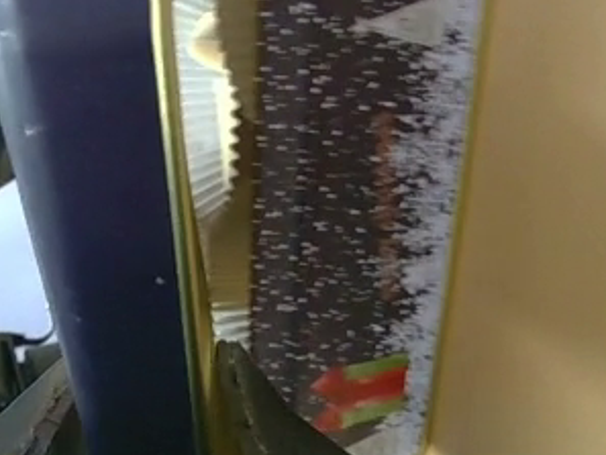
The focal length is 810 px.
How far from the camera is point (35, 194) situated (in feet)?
0.254

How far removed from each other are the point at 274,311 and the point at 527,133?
0.066 metres

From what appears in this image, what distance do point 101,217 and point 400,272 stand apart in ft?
0.412

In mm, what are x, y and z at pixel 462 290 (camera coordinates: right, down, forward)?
(38, 16, 205)

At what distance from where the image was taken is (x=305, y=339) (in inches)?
7.44

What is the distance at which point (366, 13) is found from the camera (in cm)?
16.8

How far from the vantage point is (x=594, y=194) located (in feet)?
0.543

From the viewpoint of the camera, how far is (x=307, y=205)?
0.176 m

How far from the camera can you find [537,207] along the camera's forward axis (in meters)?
0.179

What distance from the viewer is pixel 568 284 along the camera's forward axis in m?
0.174

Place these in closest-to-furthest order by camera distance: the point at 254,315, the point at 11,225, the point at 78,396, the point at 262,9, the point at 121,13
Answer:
the point at 121,13 → the point at 78,396 → the point at 262,9 → the point at 254,315 → the point at 11,225

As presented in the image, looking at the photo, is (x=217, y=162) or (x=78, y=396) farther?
(x=217, y=162)

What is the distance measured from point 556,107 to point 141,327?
11.3 cm

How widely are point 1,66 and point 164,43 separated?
0.049 ft

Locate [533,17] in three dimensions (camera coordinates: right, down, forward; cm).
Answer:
(4.6, -4.2, 17.3)

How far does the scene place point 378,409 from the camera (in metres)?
0.209

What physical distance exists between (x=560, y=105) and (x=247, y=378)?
0.292 feet

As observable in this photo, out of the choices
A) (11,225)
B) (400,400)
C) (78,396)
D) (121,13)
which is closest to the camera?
(121,13)

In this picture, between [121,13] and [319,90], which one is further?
[319,90]

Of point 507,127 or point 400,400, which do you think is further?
point 400,400

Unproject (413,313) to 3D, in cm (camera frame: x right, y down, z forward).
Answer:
(2.6, 2.1, 20.3)

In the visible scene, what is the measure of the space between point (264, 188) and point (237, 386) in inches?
2.42

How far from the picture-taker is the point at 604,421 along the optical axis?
17.0 centimetres
